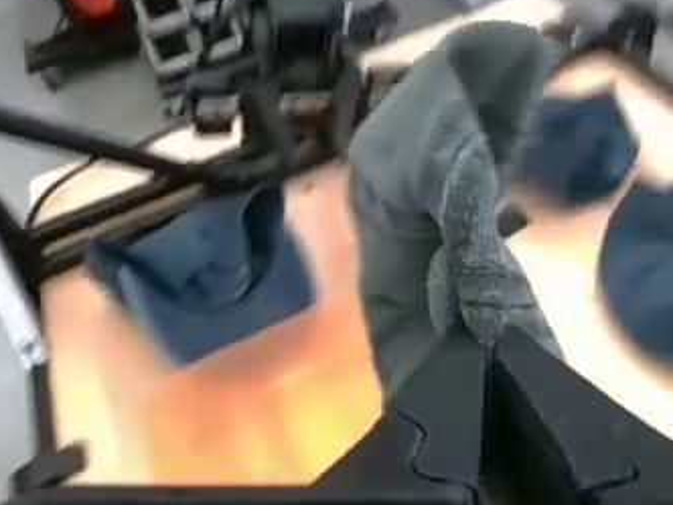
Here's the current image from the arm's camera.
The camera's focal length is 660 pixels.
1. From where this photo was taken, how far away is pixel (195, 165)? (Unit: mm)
729
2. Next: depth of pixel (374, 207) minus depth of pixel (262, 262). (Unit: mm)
-538
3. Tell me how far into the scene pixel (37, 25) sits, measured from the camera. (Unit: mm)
2916
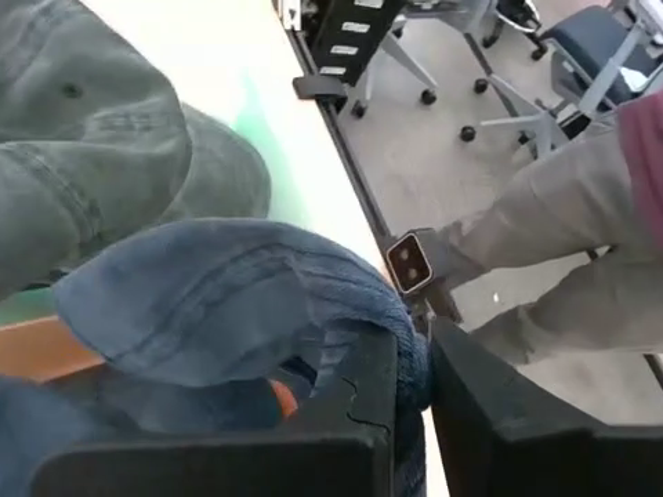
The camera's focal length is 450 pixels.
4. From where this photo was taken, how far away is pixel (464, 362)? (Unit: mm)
76
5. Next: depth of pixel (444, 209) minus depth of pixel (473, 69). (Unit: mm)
-551
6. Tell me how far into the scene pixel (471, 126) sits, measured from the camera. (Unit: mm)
2044
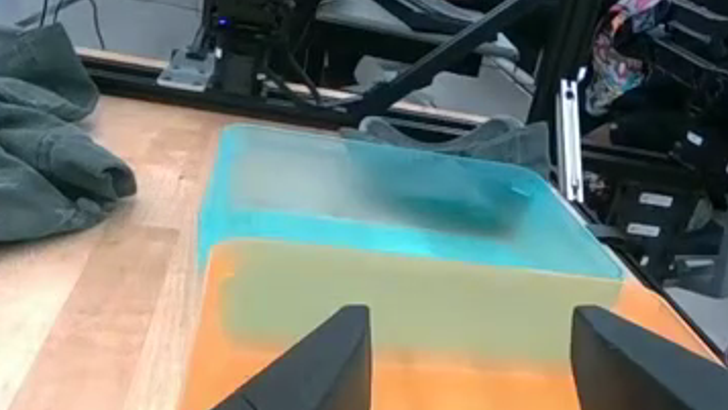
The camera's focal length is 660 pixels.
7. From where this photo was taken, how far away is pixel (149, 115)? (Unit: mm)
688
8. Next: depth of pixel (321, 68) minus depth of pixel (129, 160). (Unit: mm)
590
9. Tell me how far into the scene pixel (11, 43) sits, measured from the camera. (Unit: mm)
640
